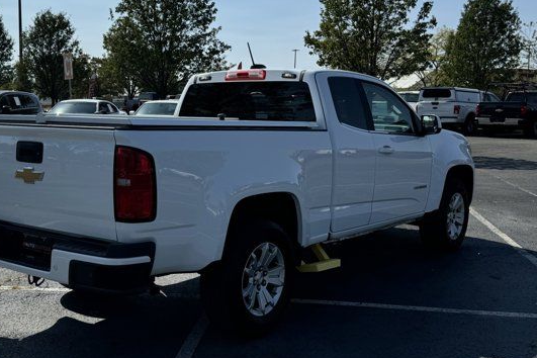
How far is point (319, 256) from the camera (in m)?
4.801
